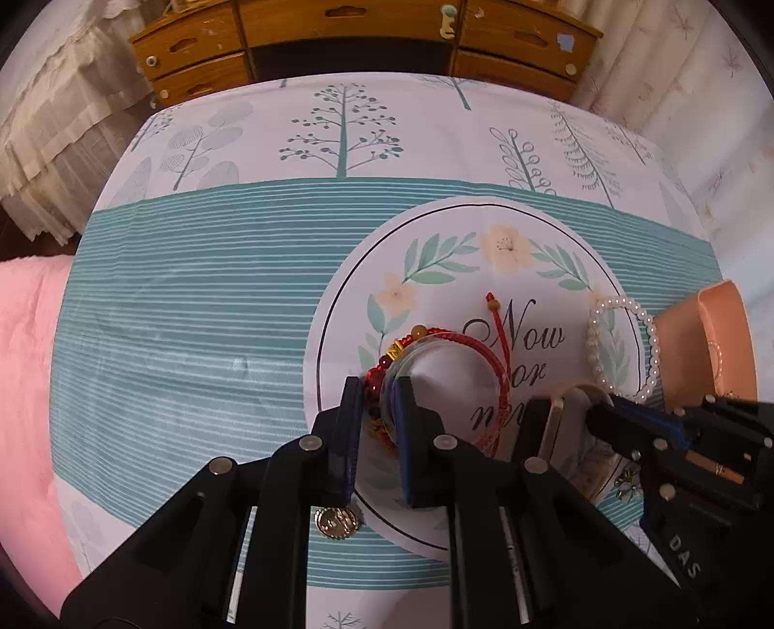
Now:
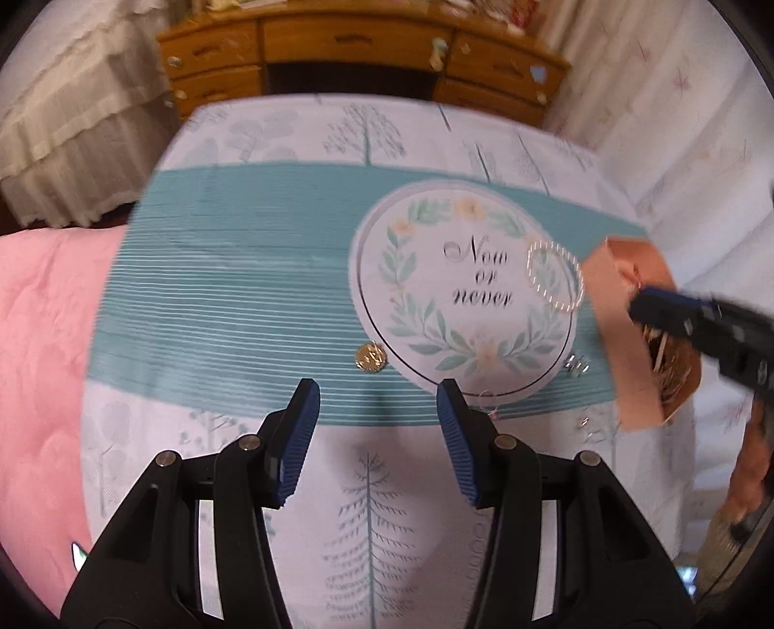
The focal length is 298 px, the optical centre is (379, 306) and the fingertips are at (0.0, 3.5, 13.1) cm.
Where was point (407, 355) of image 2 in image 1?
[393, 513]
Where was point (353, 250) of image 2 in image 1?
[312, 345]
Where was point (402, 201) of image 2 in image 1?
[395, 241]
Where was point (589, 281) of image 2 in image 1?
[665, 350]
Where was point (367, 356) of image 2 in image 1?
[334, 521]
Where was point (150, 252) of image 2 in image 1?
[77, 333]
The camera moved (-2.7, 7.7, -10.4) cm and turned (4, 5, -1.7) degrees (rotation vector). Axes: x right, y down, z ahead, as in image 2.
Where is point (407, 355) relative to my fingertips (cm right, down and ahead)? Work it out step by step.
In image 1: (393, 513)
Lens distortion: too large to triangulate
Estimated depth ~ 22.0 cm
Right of the camera = (x - centre x) * depth / focal length = (407 - 379) * 22.0 / 298 = 2.1 cm
Down from the camera = (y - centre y) * depth / focal length = (355 - 306) * 22.0 / 298 = 3.6 cm
Offset = (right, down, depth) - fingertips = (2.1, 3.6, 22.0) - (0.0, 3.5, 13.1) = (2.1, 0.1, 8.9) cm
Is that point where the fingertips would close? no
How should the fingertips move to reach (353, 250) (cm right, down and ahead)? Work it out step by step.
In image 1: (312, 345)
Lens distortion: small
With the camera's turn undone = (312, 345) rotated by (-4, -5, 1.7) degrees = (282, 365)
Shift in y = 365 - 250 = 115 px
Pixels from centre = 365 - 306 = 59 px
Depth = (focal length * move down - pixels from centre * move ahead) / shift = (298 * 7.7 - 59 * (-10.4)) / 115 = (2294.6 - (-613.6)) / 115 = 2908.2 / 115 = 25.3 cm
Right of the camera = (x - centre x) * depth / focal length = (353 - 379) * 25.3 / 298 = -2.2 cm
Down from the camera = (y - centre y) * depth / focal length = (250 - 306) * 25.3 / 298 = -4.8 cm
Offset = (right, down, depth) - fingertips = (-2.2, -4.8, 25.3) - (0.0, 3.5, 13.1) = (-2.2, -8.3, 12.2) cm
Is that point where the fingertips would close? no
